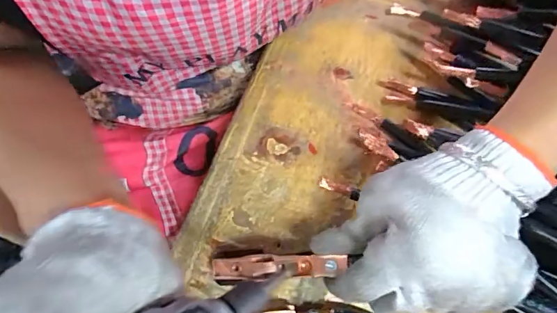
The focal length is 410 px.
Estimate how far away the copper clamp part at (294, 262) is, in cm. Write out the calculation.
Edges: (212, 268), (348, 264)
Physical span ≈ 9.1 cm
Span in pixels = √((348 − 212)² + (268 − 264)²) = 136 px
Distance from the camera = focal length × physical span / span in pixels = 410 × 9.1 / 136 = 27.4 cm
